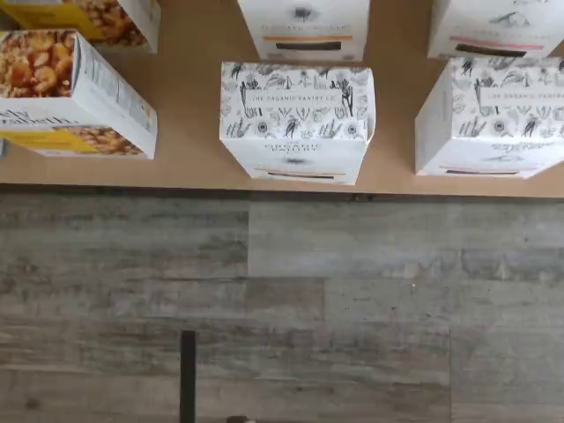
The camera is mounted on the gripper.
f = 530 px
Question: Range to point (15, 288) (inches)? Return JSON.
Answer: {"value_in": 27.2}

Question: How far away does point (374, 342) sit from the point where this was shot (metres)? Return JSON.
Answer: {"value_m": 0.647}

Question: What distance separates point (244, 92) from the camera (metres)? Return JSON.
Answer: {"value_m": 0.426}

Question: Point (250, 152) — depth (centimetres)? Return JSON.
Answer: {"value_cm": 46.7}

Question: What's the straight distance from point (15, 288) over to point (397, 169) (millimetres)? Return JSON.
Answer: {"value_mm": 506}

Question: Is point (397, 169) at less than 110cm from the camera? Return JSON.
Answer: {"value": true}

